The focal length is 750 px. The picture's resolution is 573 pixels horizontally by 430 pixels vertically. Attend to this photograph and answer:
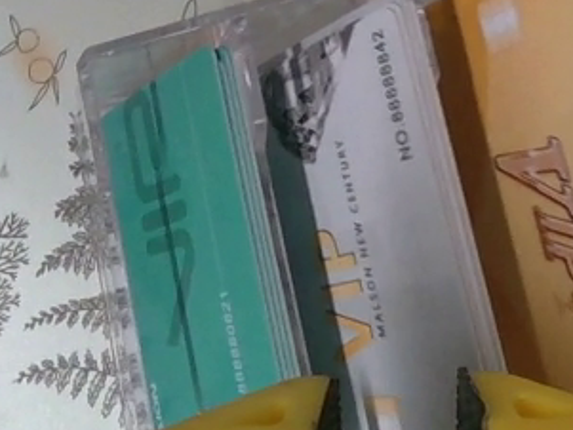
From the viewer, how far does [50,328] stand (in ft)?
0.639

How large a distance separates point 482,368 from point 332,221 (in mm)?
41

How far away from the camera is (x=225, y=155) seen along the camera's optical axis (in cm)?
14.6

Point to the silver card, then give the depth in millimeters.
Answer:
[375, 147], 138 millimeters

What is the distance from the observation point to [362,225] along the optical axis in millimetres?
143

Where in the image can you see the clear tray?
(139,71)

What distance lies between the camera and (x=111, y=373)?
19.2cm

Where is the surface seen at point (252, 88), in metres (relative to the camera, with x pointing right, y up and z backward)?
(-0.006, 0.024, -0.144)

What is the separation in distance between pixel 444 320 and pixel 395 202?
0.075ft

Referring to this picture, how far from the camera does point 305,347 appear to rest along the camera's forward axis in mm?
143

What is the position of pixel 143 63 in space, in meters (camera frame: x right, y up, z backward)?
(-0.030, 0.032, -0.161)

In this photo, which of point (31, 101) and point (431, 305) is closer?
point (431, 305)

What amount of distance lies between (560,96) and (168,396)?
108mm

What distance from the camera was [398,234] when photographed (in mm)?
137

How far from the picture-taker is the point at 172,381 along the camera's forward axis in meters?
0.173

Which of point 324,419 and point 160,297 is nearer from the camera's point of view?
point 324,419

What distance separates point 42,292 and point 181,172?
59mm

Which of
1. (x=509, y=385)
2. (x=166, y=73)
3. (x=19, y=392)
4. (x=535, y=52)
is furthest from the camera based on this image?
(x=19, y=392)

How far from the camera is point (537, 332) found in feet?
0.445
